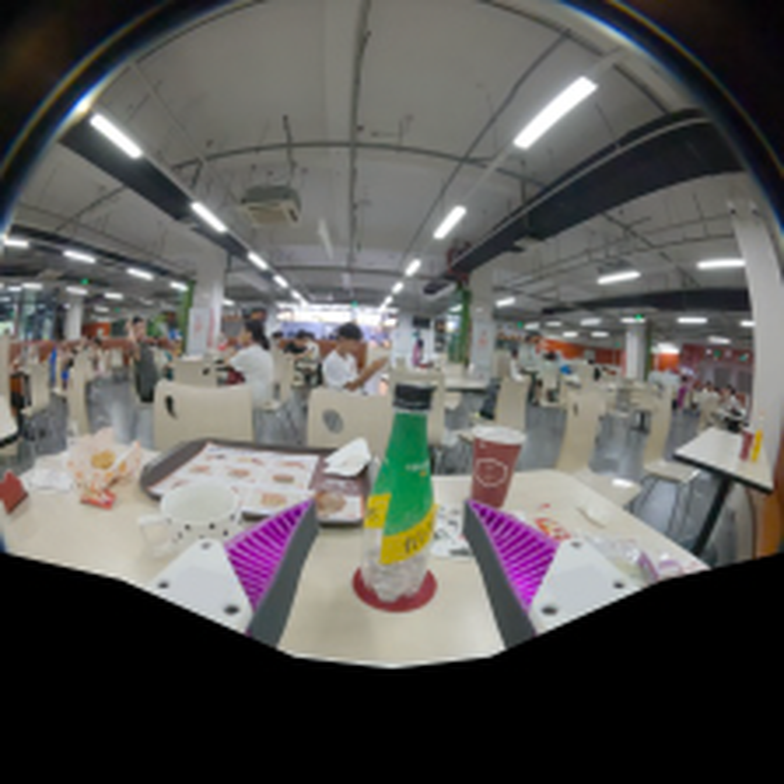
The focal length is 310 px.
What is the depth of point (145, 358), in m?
2.083
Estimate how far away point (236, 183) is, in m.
3.495
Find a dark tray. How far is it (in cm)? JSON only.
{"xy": [176, 460], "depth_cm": 46.5}
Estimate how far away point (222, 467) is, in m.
0.500
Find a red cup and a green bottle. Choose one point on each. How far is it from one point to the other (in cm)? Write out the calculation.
Red cup: pixel (495, 449), depth: about 44.6 cm
Green bottle: pixel (400, 509), depth: about 22.6 cm
Gap in the image plane: about 15.0 cm
Depth gap = 44.6 - 22.6 = 22.0 cm
Total distance = sqrt(gap in the image plane^2 + depth gap^2) = sqrt(15.0^2 + 22.0^2) = 26.6 cm
